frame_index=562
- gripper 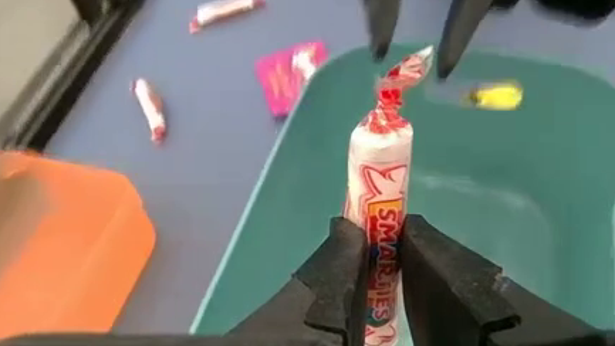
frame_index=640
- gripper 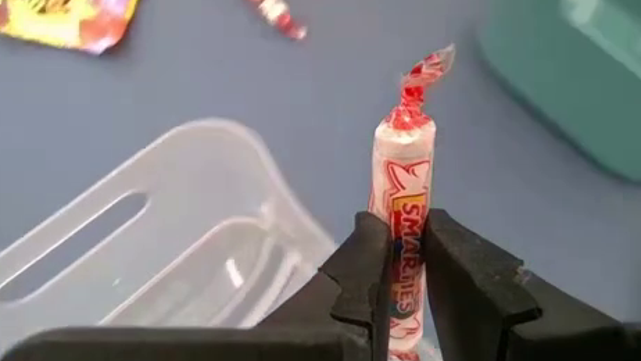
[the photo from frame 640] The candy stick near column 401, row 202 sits 97 mm from the camera.
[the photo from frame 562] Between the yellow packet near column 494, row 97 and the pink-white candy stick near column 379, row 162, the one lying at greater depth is the yellow packet.
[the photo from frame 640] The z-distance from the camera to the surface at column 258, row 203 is 234 mm.
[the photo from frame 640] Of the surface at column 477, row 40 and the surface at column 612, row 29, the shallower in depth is the surface at column 612, row 29.
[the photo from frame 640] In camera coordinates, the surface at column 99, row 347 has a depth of 37 mm.
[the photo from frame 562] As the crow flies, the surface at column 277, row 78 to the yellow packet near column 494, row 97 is 223 mm.
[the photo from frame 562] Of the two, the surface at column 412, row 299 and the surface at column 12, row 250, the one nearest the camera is the surface at column 412, row 299.
